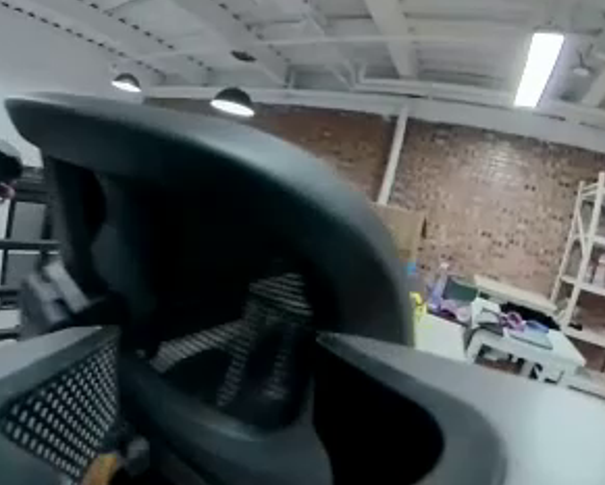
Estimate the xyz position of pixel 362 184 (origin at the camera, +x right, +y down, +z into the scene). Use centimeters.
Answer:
(80.3, -74.4, 414.6)

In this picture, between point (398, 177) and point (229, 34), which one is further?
point (398, 177)

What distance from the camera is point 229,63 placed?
4.757m

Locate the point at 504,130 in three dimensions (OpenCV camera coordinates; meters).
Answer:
(2.344, -1.156, 3.290)

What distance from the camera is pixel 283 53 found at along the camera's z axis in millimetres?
3949

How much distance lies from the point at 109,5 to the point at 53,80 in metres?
2.372

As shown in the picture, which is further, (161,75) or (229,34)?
(161,75)

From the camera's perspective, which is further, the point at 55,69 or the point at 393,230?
the point at 55,69

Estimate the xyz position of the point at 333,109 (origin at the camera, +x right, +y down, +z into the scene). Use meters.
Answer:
(0.499, -1.856, 4.254)

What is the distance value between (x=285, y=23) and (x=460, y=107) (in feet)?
7.463

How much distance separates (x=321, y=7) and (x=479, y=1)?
147.1 centimetres

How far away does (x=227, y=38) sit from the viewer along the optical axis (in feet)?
10.217

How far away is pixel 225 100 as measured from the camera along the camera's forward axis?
3.201m

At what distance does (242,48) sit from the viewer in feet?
10.304

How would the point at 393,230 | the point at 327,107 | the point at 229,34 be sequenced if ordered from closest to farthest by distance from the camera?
the point at 393,230, the point at 229,34, the point at 327,107

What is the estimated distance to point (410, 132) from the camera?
383.2 centimetres

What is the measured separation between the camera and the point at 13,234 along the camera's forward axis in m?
4.728

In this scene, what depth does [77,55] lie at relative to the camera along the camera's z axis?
13.908 ft

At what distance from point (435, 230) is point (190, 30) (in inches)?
164.92

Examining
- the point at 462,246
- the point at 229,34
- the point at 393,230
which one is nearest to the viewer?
the point at 393,230

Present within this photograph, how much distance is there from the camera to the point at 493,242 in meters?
3.486

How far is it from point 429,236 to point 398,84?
1.785 metres

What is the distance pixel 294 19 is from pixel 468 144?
8.121 ft
